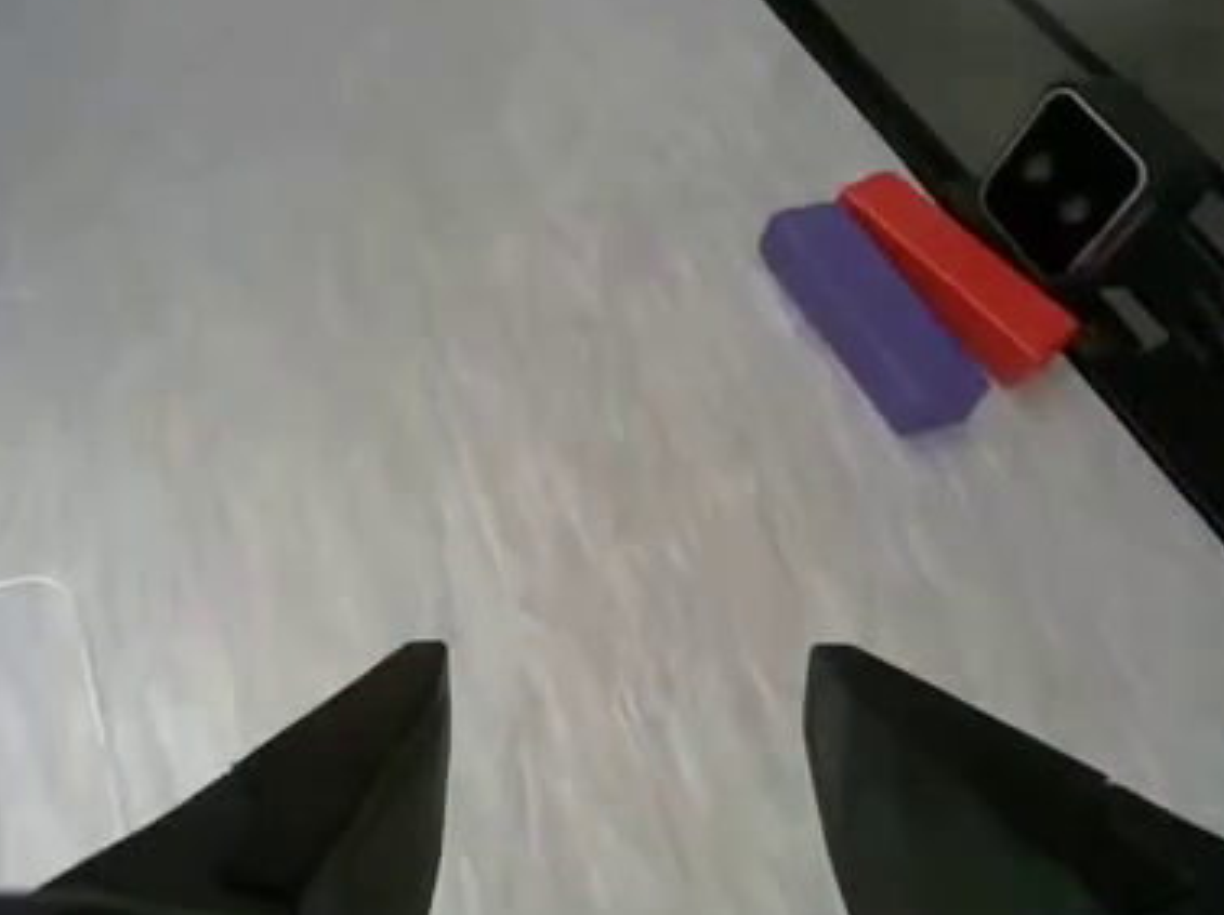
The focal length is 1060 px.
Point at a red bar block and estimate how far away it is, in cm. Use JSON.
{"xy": [1008, 326], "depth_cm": 28.7}
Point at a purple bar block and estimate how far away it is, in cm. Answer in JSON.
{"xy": [887, 339], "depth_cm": 27.8}
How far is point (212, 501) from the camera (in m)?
0.238
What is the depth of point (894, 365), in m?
0.274
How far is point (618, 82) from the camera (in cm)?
35.6
